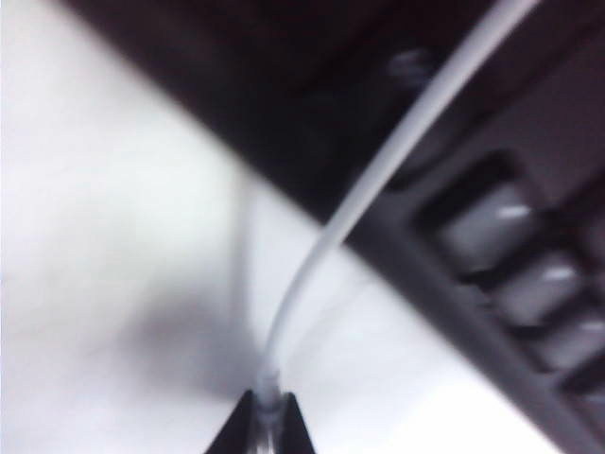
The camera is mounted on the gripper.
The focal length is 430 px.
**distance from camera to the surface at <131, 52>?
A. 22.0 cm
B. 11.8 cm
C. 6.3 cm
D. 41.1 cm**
C. 6.3 cm

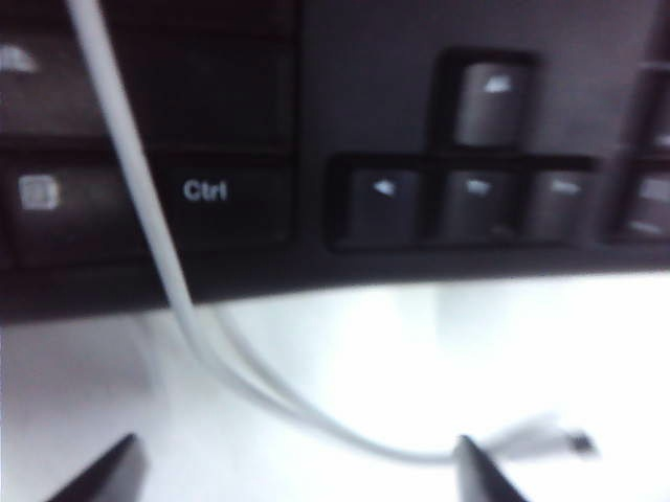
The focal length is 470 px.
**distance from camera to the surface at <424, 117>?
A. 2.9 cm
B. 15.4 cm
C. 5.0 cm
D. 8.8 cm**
D. 8.8 cm

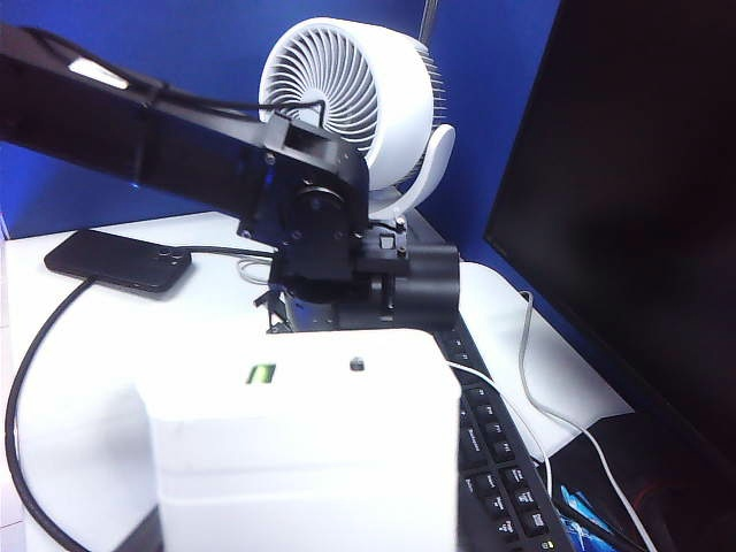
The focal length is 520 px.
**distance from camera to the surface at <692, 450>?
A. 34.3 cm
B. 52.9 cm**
B. 52.9 cm

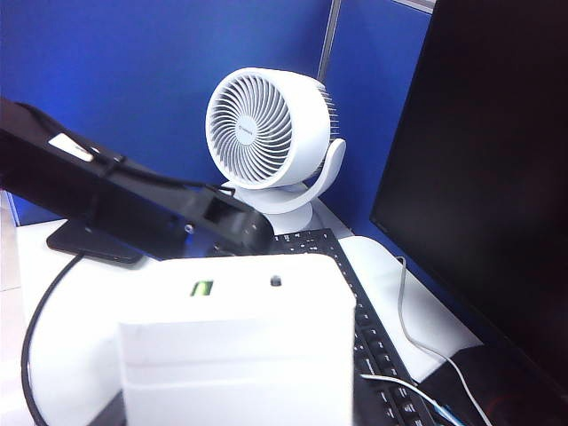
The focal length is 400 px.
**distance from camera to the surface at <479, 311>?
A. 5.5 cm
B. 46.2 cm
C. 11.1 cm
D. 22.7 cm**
B. 46.2 cm

